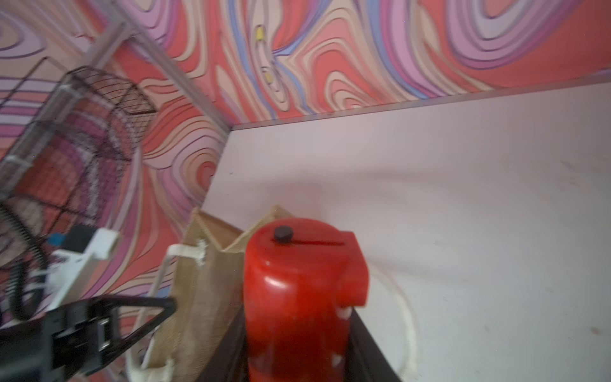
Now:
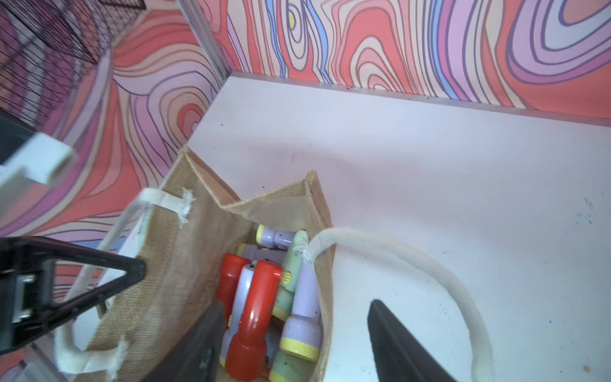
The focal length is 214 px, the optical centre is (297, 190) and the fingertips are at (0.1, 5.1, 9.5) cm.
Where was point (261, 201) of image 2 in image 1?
[247, 236]
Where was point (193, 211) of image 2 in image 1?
[207, 254]
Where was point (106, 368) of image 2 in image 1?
[162, 380]
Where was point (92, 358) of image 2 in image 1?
[151, 373]
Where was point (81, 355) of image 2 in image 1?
[143, 372]
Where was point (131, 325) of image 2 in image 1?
[174, 347]
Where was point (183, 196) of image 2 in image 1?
[198, 245]
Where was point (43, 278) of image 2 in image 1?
[112, 320]
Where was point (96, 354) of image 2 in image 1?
[153, 371]
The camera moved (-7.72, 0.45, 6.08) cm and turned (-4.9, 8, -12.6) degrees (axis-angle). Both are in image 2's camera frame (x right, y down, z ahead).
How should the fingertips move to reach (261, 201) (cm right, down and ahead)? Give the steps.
Same point in image 1: (247, 236)
Lens distortion: small
Without the rotation = (247, 236) rotated by (4.9, -8, 12.6) degrees = (208, 203)
Disparity in x = 208 - 261 = -53 px
Pixels from centre = 208 - 297 = -89 px
Depth = (focal length * move right - pixels from centre * move ahead) / disparity = (214 * (-7.72) - (-89) * 6.08) / (-53) = (-1652.08 - (-541.12)) / (-53) = -1110.96 / (-53) = 21.0 cm
Right of the camera = (x - centre x) * depth / focal length = (261 - 297) * 21.0 / 214 = -3.5 cm
Down from the camera = (y - centre y) * depth / focal length = (201 - 190) * 21.0 / 214 = 1.1 cm
Offset = (right, down, depth) - fingertips = (-3.5, 1.1, 21.0) - (0.1, 5.1, 9.5) = (-3.6, -4.0, 11.5) cm
Is that point where the fingertips would close? no
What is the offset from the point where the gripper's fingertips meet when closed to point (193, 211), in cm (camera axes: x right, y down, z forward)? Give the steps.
Same point in image 1: (207, 254)
Lens distortion: small
Without the rotation = (207, 254) rotated by (4.9, -8, 12.6) degrees = (161, 213)
Disparity in x = 161 - 193 = -32 px
Pixels from centre = 161 - 297 = -136 px
Depth = (focal length * move right - pixels from centre * move ahead) / disparity = (214 * (-7.72) - (-136) * 6.08) / (-32) = (-1652.08 - (-826.88)) / (-32) = -825.2 / (-32) = 25.8 cm
Right of the camera: about -12.5 cm
Down from the camera: about 2.3 cm
Offset = (right, down, depth) - fingertips = (-12.5, 2.3, 25.8) - (0.1, 5.1, 9.5) = (-12.6, -2.8, 16.3) cm
Is that point where the fingertips would close? no
